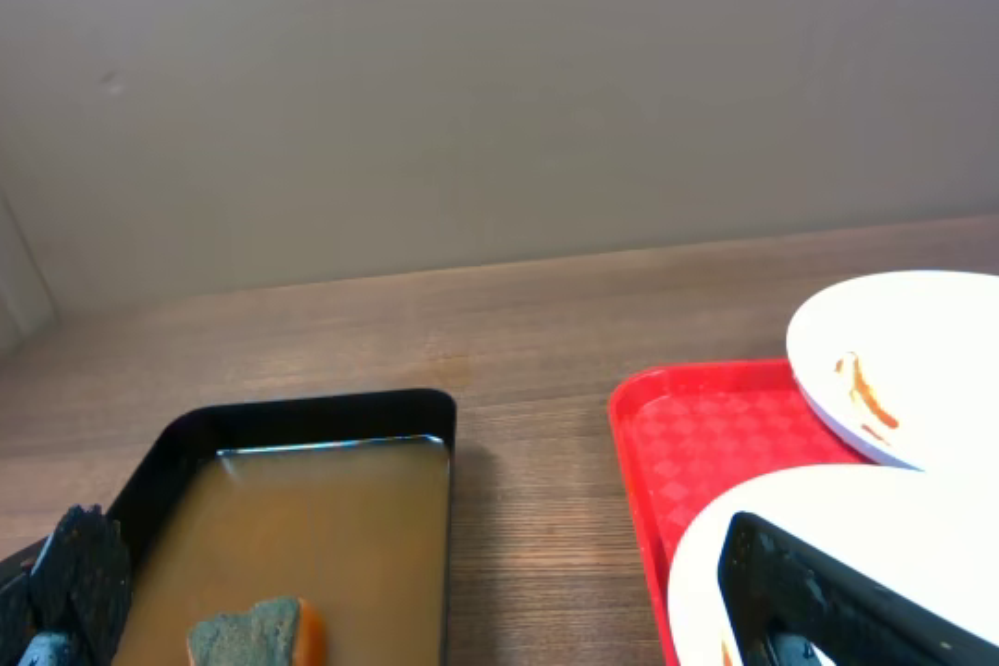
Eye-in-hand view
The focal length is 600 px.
Question: In which direction and by how much should the end effector translate sideways to align with the tray at [715, 424]?
[a] 17 cm left
[b] 17 cm right
Answer: b

Question: Still short of the tray at [715, 424] after the jaws advance 16 cm straight ahead?
[a] Yes
[b] No
Answer: a

